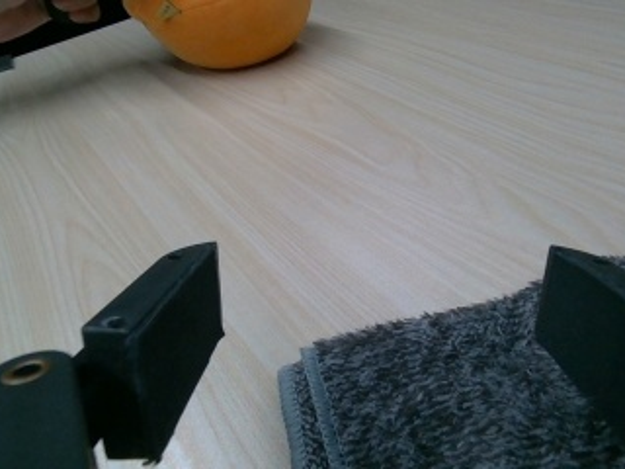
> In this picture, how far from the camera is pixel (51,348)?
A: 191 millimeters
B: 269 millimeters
A
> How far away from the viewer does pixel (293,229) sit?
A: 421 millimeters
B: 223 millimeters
B
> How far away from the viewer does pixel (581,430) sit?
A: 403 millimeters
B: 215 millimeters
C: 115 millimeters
C
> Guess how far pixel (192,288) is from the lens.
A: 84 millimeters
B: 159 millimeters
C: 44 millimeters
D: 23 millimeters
A
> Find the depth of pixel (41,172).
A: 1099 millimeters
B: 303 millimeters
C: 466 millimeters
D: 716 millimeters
B
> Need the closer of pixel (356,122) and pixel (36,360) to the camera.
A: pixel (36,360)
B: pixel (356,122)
A
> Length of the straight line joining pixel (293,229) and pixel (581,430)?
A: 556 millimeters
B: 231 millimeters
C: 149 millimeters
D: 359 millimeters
C
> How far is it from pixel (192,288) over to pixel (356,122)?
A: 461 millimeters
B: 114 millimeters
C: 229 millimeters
C
